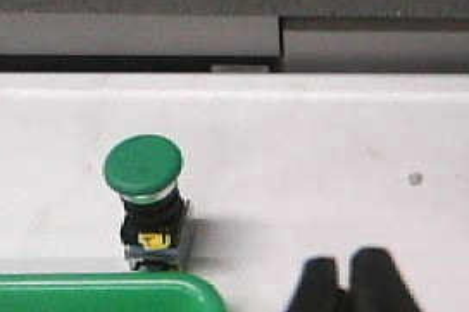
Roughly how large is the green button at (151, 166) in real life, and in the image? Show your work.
Real size: about 3.8 cm
Opposite edges: (104, 166), (181, 166)
Size in pixels = 181 - 104 = 77 px
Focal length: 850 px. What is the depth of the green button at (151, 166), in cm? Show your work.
Distance from the camera = focal length * real size / size in pixels = 850 * 3.8 / 77 = 41.9 cm
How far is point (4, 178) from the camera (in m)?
0.51
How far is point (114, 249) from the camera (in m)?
0.48
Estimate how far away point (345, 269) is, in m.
0.43
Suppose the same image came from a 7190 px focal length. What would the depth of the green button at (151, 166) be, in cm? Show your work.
Distance from the camera = focal length * real size / size in pixels = 7190 * 3.8 / 77 = 354.8 cm
